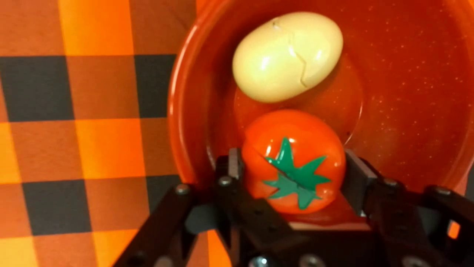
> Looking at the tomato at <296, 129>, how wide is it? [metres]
0.054m
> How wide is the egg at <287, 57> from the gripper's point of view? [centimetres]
4.3cm
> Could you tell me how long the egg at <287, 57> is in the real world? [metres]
0.061m
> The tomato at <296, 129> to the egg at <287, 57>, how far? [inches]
1.5in
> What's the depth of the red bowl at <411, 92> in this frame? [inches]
6.3in
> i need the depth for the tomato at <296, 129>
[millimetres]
143mm
